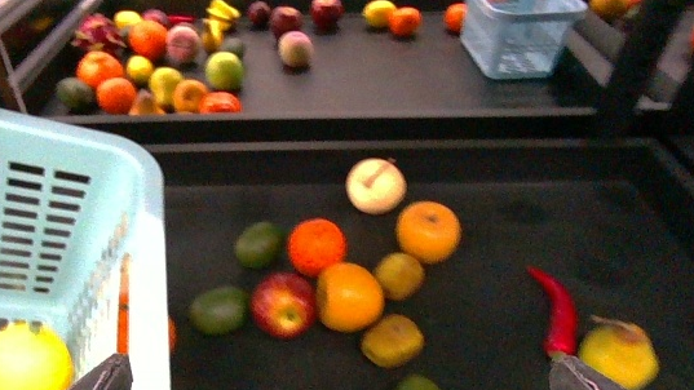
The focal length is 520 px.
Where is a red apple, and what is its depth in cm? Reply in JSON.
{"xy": [283, 304], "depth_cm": 65.2}
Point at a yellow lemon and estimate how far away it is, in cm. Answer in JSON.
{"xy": [21, 373], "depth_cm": 37.4}
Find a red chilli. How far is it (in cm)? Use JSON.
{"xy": [556, 311], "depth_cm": 67.5}
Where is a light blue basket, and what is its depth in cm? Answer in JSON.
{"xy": [38, 229], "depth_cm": 40.6}
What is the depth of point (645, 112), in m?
0.91
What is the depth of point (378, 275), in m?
0.73
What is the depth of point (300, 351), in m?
0.66
